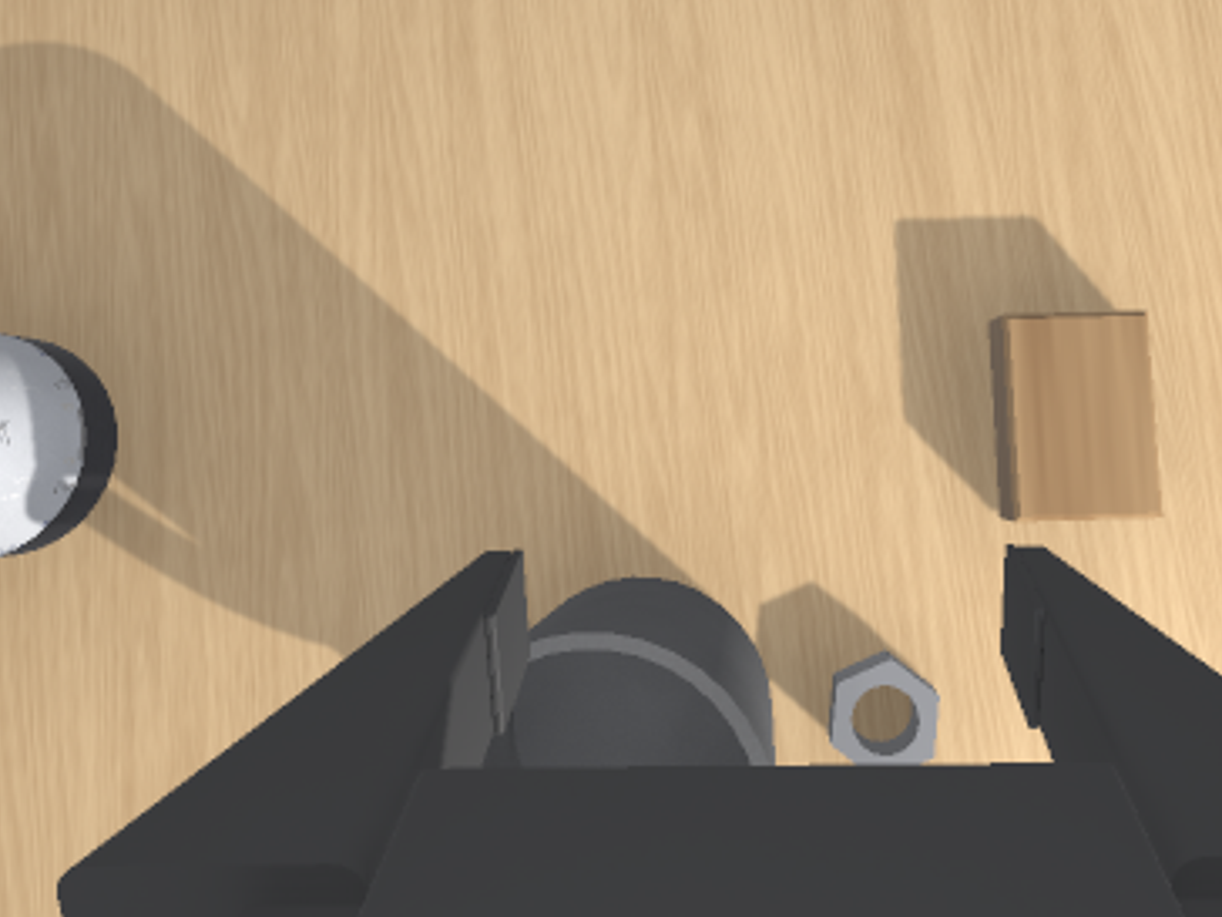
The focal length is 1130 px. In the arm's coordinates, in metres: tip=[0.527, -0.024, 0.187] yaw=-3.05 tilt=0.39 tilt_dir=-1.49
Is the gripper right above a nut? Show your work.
Nut: at (908, 740)
Where the gripper would land: (760, 532)
Offset right in the picture ~ 0.036 m
Offset up in the picture ~ -0.052 m
Picture right, in the arm's axes = (cos(yaw), sin(yaw)) = (cos(-3.05), sin(-3.05)) = (-0.996, -0.091)
Picture up, in the arm's axes = (-sin(yaw), cos(yaw)) = (0.091, -0.996)
Move = offset right * picture right + offset up * picture up = 0.036 * (-0.996, -0.091) + (-0.052) * (0.091, -0.996) = (-0.041, 0.049) m
Goal = tip + move = (0.527, -0.024) + (-0.041, 0.049) = (0.486, 0.025) m
Distance to move = sqrt((-0.041)**2 + 0.049**2) = 0.064 m
Lined up (within 0.02 m)? 0.064 >= 0.02, so no
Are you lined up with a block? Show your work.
Block: at (1075, 418)
Where the gripper would land: (760, 532)
Offset right in the picture ~ 0.080 m
Offset up in the picture ~ 0.028 m
Picture right, in the arm's axes = (cos(yaw), sin(yaw)) = (cos(-3.05), sin(-3.05)) = (-0.996, -0.091)
Picture up, in the arm's axes = (-sin(yaw), cos(yaw)) = (0.091, -0.996)
Move = offset right * picture right + offset up * picture up = 0.080 * (-0.996, -0.091) + 0.028 * (0.091, -0.996) = (-0.077, -0.035) m
Goal = tip + move = (0.527, -0.024) + (-0.077, -0.035) = (0.450, -0.059) m
Distance to move = sqrt((-0.077)**2 + (-0.035)**2) = 0.085 m
Lined up (within 0.02 m)? 0.085 >= 0.02, so no
